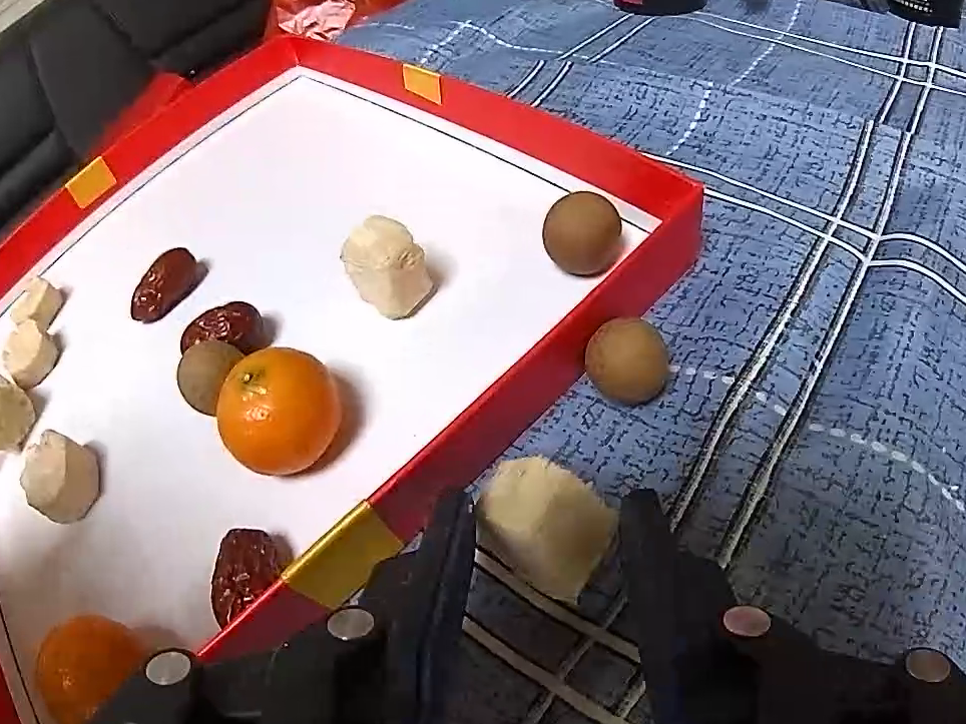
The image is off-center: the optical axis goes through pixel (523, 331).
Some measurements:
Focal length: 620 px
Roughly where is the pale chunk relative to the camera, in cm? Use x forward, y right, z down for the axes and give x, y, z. 10.9, 0.0, 3.3
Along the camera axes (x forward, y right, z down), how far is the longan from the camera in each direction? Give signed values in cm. 14.6, 2.0, 0.3
